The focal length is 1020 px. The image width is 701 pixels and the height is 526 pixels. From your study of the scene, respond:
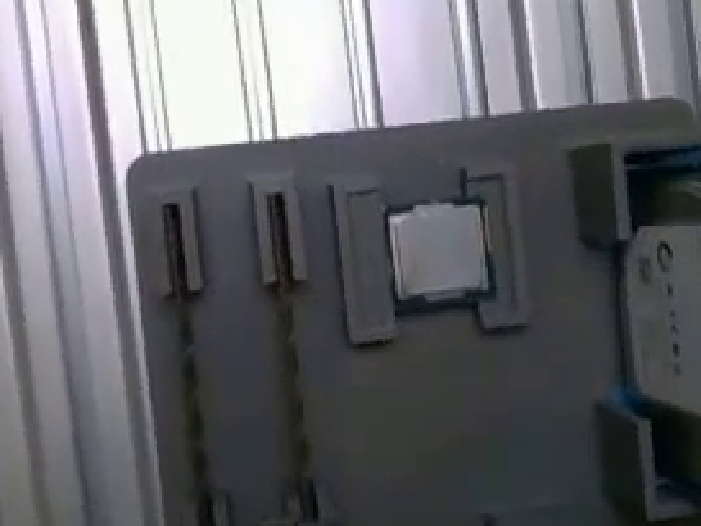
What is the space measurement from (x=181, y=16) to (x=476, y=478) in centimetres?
19.8

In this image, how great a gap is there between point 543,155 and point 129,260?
6.03 inches

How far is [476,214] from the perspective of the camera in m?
0.360

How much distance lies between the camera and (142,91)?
0.362 meters

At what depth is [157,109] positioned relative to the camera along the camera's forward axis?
36.3 cm

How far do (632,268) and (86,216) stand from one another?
192 millimetres

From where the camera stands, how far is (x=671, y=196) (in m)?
0.329

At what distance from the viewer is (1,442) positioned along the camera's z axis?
362mm

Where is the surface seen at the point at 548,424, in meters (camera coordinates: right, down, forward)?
(0.070, 0.058, 0.378)

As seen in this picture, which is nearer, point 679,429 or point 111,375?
point 679,429

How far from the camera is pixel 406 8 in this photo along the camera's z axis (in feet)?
1.220

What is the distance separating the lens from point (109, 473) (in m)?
0.367

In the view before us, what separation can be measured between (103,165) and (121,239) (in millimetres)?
28

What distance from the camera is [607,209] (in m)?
0.348

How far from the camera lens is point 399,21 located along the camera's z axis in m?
0.372

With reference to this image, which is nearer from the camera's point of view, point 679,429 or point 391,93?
point 679,429

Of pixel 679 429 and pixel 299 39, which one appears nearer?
pixel 679 429

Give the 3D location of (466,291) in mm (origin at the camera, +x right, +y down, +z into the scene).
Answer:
(39, 10, 362)

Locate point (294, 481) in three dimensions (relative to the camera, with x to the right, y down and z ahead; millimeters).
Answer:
(-21, 78, 366)

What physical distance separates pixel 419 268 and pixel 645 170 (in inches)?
3.16
